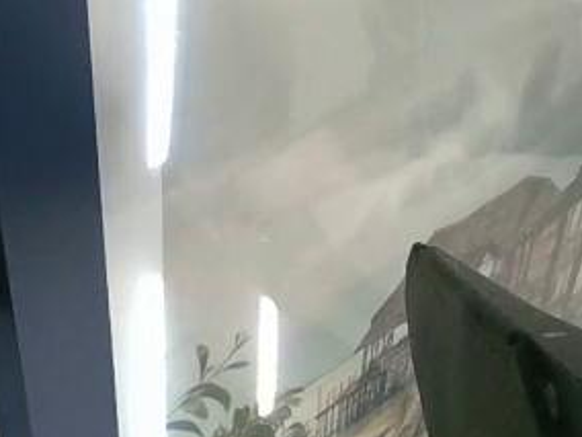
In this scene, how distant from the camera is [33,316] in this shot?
5.92 inches

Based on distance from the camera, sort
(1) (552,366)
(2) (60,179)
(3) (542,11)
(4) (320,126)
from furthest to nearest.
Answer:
(3) (542,11), (4) (320,126), (2) (60,179), (1) (552,366)

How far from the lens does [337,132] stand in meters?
0.208

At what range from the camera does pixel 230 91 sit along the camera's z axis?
0.174 metres

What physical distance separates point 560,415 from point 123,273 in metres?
0.096

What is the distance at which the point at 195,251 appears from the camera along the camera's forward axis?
0.187 meters

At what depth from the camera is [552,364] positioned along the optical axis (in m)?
0.096

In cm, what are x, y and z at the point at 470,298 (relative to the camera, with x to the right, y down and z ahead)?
(2.6, 1.1, 12.1)

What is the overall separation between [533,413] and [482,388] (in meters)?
0.017

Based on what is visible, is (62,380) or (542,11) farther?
(542,11)

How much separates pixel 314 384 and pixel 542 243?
133mm

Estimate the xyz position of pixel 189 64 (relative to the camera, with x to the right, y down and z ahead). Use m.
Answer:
(-0.021, -0.032, 0.163)

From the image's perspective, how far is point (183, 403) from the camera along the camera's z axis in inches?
8.11

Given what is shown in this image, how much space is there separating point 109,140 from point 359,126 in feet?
0.281

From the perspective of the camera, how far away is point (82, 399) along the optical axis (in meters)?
0.169

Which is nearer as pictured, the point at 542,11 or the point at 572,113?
the point at 542,11

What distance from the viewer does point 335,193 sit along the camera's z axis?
21.8 centimetres

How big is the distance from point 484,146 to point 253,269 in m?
0.103

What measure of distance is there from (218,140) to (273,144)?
18 millimetres

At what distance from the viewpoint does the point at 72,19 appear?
0.424 ft

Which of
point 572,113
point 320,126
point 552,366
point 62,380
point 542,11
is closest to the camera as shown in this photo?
point 552,366

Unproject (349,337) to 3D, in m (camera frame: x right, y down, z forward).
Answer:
(0.017, 0.036, 0.254)

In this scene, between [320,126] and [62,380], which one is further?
[320,126]
